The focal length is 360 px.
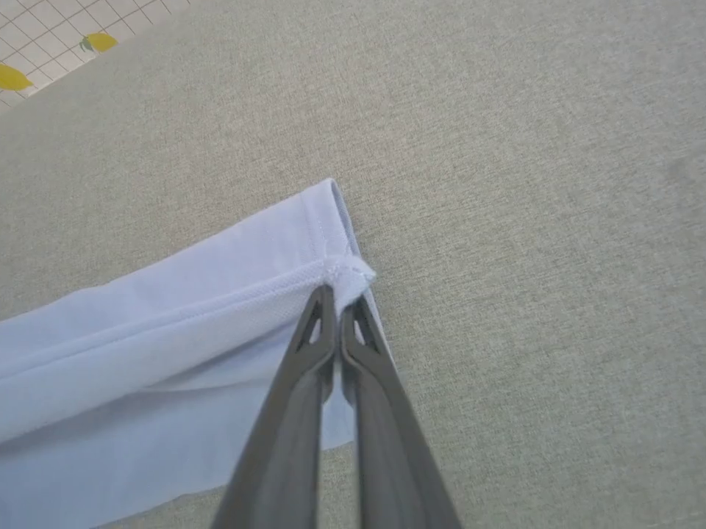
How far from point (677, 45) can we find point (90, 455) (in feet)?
1.286

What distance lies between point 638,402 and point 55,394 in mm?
274

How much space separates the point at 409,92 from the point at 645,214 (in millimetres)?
136

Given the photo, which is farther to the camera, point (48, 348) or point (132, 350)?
point (48, 348)

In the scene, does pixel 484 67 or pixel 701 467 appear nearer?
pixel 701 467

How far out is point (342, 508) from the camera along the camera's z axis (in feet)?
0.528

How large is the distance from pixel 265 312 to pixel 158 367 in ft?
0.218

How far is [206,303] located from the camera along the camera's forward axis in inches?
6.72

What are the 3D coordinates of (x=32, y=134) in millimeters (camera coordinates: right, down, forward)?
(-309, -126, 321)

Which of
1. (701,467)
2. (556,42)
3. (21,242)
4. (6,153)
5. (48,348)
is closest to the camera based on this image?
(701,467)

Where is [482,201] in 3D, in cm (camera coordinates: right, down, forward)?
(6.5, -3.2, 19.0)

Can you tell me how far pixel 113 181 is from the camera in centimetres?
25.7

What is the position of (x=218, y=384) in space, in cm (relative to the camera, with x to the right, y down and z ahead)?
(-6.6, 6.0, 17.6)

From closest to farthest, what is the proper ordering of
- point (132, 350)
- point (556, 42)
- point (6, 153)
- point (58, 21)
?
point (132, 350), point (556, 42), point (6, 153), point (58, 21)

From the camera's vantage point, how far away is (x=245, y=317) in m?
0.160

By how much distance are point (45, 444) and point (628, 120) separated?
365mm

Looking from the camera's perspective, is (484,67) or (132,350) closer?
(132,350)

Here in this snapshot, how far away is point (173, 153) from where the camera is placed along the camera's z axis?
0.823 feet

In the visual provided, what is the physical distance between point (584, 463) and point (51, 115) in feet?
1.565

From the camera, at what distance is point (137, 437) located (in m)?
0.184

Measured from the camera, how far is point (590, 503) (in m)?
0.146

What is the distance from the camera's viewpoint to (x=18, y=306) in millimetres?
239

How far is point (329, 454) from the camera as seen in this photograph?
0.167m
